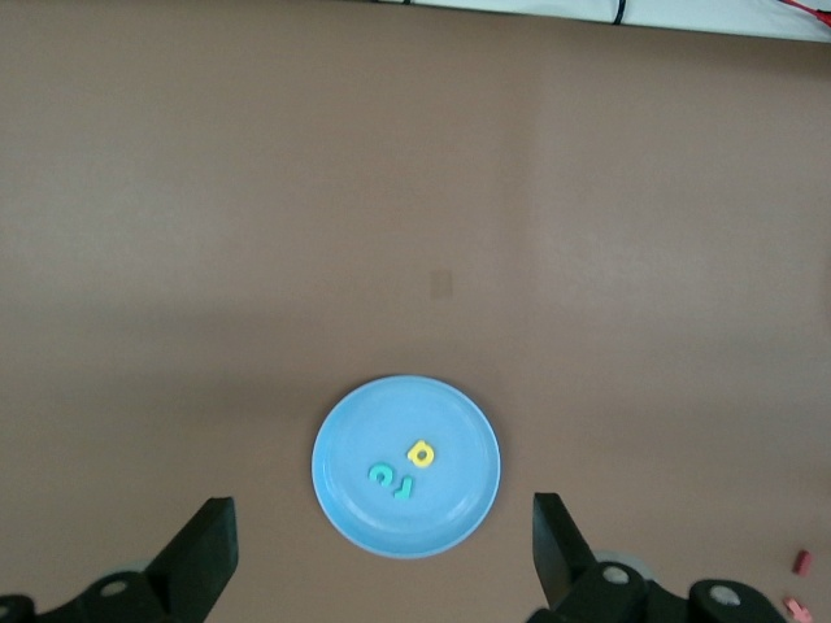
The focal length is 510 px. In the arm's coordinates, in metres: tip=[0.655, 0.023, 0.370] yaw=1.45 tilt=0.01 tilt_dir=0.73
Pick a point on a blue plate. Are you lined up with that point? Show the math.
Blue plate: at (405, 457)
Going straight down, the gripper lands at: (408, 342)
Gap right in the picture ≈ -0.006 m
Gap up in the picture ≈ -0.127 m
Picture right, in the arm's axes = (cos(yaw), sin(yaw)) = (cos(1.45), sin(1.45)) = (0.121, 0.993)
Picture up, in the arm's axes = (-sin(yaw), cos(yaw)) = (-0.993, 0.121)
Move = gap right × picture right + gap up × picture up = -0.006 × (0.121, 0.993) + (-0.127) × (-0.993, 0.121) = (0.125, -0.021) m
Target = tip + move = (0.655, 0.023) + (0.125, -0.021) = (0.780, 0.002) m
Length of the move = √(0.125² + (-0.021)²) = 0.127 m
Lined up (within 0.02 m)? 0.127 ≥ 0.02, so no
